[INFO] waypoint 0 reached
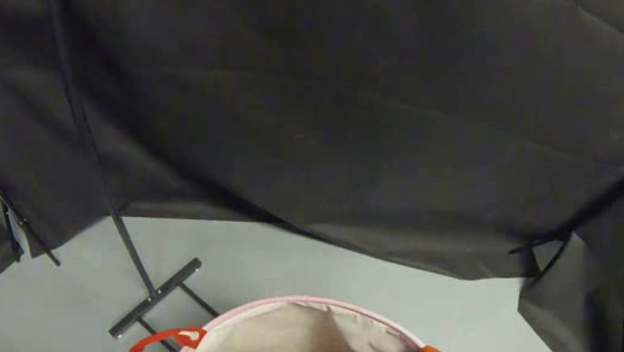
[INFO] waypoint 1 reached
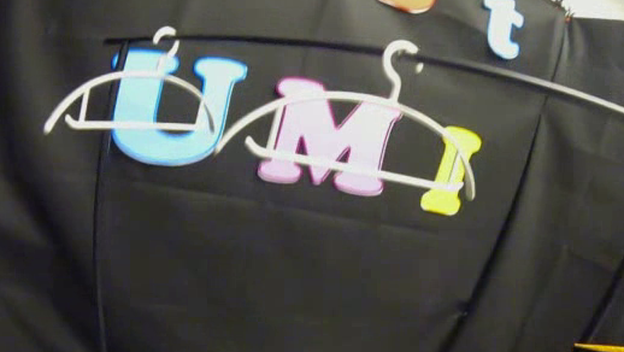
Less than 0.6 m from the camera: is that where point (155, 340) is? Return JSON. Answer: {"estimate": false}
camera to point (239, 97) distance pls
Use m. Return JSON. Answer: {"estimate_m": 0.93}
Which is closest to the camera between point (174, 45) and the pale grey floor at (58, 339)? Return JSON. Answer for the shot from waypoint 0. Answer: {"estimate": "point (174, 45)"}
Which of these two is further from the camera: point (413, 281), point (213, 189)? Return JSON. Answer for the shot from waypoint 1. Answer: {"estimate": "point (413, 281)"}
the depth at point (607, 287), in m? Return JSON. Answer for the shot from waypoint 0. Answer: {"estimate_m": 0.80}
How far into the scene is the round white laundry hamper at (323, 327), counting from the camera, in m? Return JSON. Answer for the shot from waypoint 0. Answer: {"estimate_m": 0.60}
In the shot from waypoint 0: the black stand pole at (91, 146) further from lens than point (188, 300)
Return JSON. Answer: {"estimate": false}
